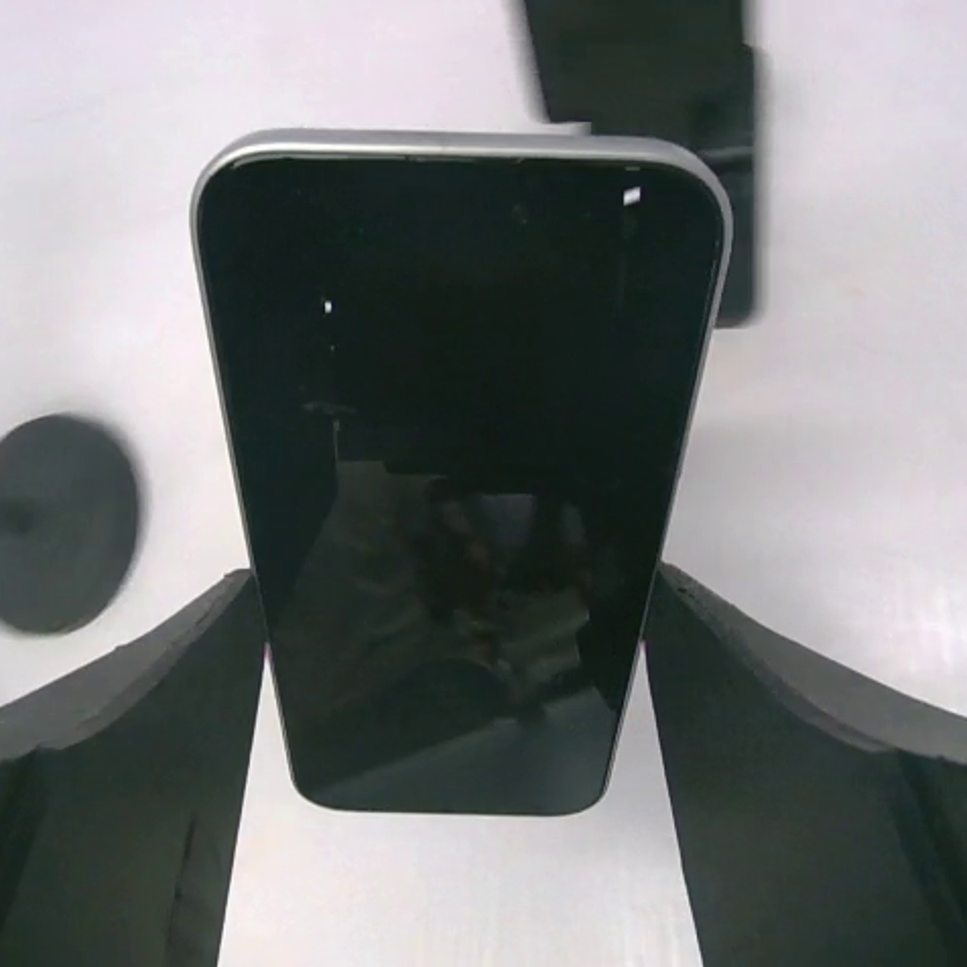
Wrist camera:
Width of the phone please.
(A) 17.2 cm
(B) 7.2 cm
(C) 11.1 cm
B

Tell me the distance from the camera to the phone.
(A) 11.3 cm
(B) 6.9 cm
A

